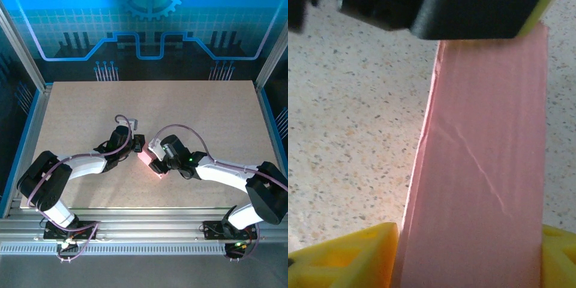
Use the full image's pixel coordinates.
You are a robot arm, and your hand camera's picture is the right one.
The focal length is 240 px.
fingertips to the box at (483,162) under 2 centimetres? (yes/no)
No.
